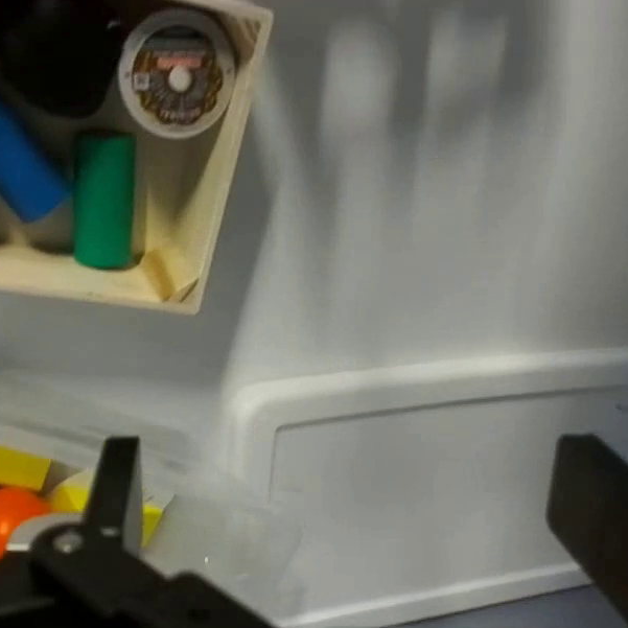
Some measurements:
Question: How wide do my fingers need to spread to hold the green cylinder seen at 103,148 (mm)? Don't use digits.
Answer: Twenty-eight millimetres.

Question: What length does the green cylinder seen at 103,148 have (mm)? Don't use digits.
Answer: Sixty-four millimetres.

Question: depth from camera for the green cylinder seen at 103,148
Report lengths in mm. Don't use digits.
Answer: Three hundred forty-nine millimetres.

